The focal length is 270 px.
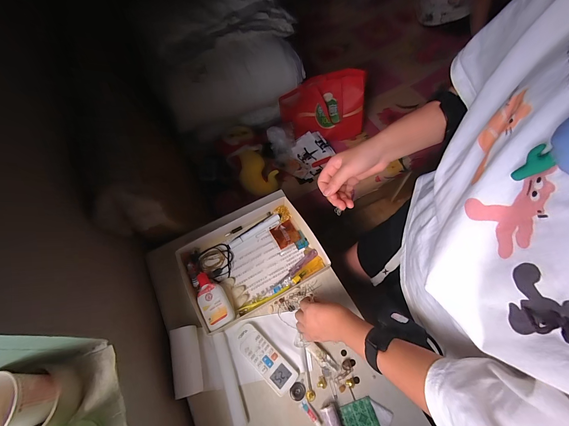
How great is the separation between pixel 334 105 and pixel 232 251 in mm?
756

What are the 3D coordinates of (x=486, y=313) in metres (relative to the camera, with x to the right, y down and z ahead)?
(0.203, 0.101, 0.266)

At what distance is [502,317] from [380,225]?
1.232m

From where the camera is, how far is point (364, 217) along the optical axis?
1441mm

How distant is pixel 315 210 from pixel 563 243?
0.939 metres

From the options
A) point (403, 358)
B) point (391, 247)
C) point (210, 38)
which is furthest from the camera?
point (391, 247)

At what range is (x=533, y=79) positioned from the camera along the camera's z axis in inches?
8.35

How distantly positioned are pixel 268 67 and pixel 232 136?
11.62 inches

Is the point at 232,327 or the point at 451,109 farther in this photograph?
the point at 232,327

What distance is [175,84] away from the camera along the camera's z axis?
3.042ft

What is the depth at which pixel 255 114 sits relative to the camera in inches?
44.37

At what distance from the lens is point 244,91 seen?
3.353 ft

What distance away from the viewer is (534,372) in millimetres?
209

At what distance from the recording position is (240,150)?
1.017 m

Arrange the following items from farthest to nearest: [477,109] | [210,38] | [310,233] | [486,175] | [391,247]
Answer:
[391,247] → [210,38] → [310,233] → [477,109] → [486,175]

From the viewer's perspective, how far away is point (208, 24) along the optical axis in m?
0.869

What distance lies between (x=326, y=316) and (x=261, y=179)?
25.44 inches

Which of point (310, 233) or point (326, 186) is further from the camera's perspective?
point (310, 233)

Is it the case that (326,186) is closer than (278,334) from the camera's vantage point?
Yes

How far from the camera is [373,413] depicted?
1.647 ft

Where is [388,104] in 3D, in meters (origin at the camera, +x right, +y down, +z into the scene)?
(0.493, -0.512, 1.257)

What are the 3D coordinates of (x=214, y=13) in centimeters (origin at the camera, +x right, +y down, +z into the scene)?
(-22.9, -65.3, 87.1)

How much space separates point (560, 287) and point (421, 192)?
358 mm
